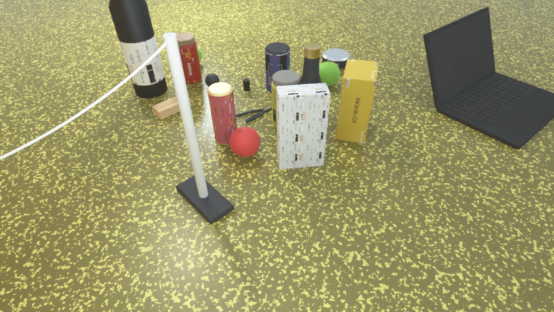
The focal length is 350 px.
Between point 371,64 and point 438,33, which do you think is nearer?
point 371,64

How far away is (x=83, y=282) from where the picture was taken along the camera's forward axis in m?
0.55

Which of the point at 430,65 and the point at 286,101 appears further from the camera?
the point at 430,65

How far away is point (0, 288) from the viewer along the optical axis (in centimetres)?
54.1

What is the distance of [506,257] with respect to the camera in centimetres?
57.2

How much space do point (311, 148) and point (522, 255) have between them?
400mm

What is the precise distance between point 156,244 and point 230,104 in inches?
12.24

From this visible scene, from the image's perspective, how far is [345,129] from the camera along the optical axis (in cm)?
78.7

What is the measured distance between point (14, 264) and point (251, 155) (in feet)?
1.48

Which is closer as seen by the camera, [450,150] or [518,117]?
[450,150]

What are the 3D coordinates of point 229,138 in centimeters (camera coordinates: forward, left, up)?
(78.7, 10.7, 3.8)

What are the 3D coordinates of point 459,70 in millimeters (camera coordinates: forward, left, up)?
(920, -478, 222)

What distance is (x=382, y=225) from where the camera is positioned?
0.62 metres

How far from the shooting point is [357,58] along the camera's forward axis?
1.13m

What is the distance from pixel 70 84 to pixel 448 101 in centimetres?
104.9

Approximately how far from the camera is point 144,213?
651mm

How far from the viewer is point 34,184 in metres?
0.71
